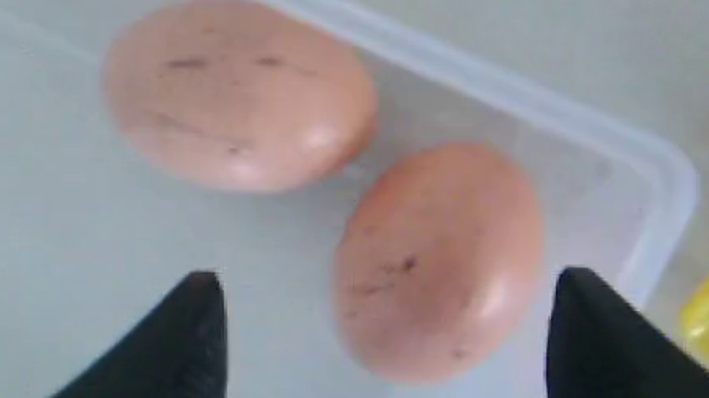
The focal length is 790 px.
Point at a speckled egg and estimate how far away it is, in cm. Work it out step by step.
Location: (439, 260)
Endpoints: (439, 145), (439, 379)
Apparent size = 379 - 145 = 234 px
True size: about 4.8 cm
Depth = focal length * true size / apparent size = 790 * 4.8 / 234 = 16.2 cm
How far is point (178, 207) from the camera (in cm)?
20.7
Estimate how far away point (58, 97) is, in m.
0.205
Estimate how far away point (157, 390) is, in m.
0.086
